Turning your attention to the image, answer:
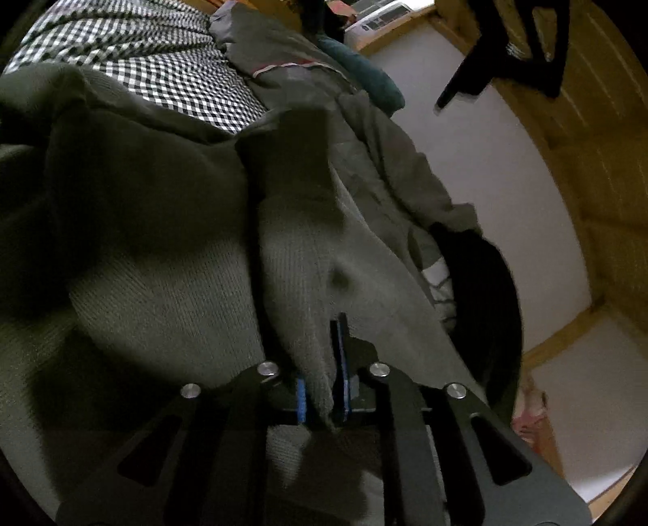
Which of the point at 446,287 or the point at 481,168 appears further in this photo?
the point at 481,168

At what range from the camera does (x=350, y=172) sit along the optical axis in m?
0.39

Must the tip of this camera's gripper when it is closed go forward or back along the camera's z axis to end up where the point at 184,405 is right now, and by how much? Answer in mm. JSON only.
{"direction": "back", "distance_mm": 69}

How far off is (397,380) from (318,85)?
0.50 metres

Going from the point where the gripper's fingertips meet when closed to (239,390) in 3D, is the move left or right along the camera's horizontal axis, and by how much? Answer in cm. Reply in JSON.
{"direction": "left", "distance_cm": 2.9}

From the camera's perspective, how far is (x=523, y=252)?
933 millimetres

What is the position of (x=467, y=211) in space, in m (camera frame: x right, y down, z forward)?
(0.280, -0.104, 0.422)

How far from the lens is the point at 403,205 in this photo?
416 mm

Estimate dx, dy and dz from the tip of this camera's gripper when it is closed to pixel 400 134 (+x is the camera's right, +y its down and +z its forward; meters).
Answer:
(0.151, -0.292, 0.303)

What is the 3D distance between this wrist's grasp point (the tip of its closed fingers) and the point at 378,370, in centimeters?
4.9

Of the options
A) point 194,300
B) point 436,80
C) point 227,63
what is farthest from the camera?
point 436,80

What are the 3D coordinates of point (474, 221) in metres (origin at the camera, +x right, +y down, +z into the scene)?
(0.292, -0.082, 0.417)

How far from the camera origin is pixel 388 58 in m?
0.89

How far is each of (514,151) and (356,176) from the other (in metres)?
0.98

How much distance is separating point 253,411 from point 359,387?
0.04m

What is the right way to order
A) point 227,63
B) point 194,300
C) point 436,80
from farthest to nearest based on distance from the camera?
point 436,80, point 227,63, point 194,300

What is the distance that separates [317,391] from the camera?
82 millimetres

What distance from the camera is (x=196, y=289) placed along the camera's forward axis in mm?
94

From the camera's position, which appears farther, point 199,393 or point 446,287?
point 446,287

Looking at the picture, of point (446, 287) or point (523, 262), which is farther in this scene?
point (523, 262)

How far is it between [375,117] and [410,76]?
2.709ft

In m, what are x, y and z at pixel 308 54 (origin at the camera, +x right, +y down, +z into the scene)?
(-0.035, -0.498, 0.437)

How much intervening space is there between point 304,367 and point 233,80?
45.2cm

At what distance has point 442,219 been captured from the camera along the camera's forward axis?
0.40m

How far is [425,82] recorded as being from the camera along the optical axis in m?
0.87

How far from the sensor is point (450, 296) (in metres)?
0.46

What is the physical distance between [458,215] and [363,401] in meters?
0.43
